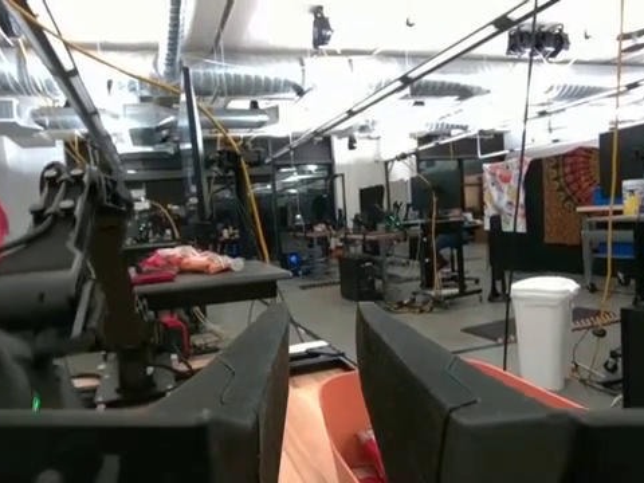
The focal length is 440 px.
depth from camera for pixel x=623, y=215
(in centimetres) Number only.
266.7
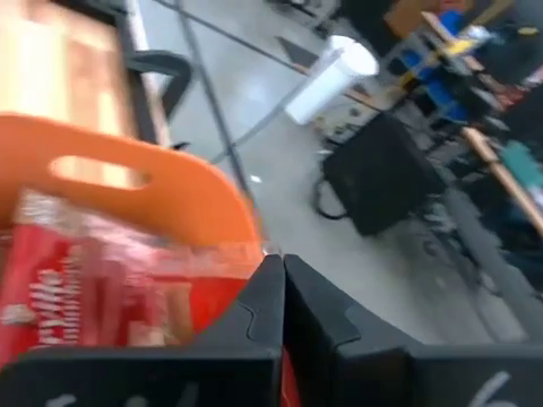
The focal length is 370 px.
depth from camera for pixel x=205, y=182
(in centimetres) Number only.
26.6
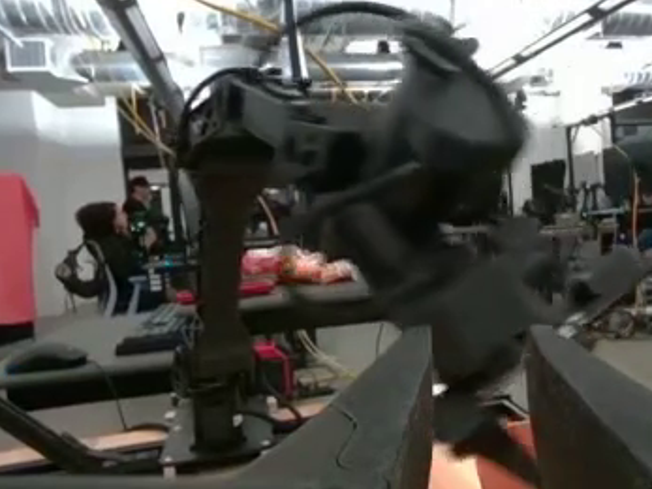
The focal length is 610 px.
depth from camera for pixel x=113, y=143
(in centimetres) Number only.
508.9
